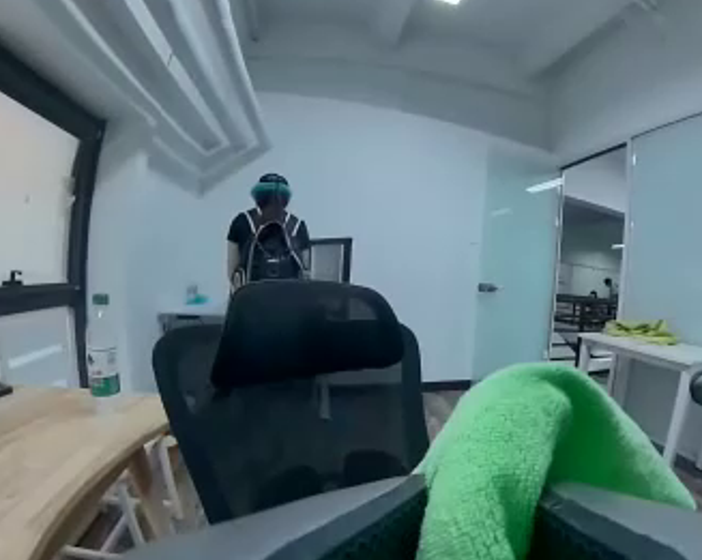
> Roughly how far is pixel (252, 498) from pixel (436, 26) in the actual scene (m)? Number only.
3.71
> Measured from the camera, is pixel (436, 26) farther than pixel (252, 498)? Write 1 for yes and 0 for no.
1
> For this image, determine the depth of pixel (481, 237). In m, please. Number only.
2.87
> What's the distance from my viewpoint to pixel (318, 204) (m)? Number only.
2.86
